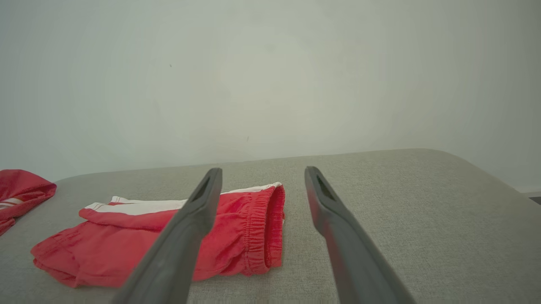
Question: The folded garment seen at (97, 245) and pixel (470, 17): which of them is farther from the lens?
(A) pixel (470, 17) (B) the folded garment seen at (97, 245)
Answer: (A)

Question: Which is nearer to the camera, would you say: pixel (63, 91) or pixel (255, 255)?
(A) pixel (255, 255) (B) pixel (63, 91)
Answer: (A)

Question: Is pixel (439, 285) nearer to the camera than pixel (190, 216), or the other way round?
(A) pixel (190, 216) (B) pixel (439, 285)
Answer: (A)

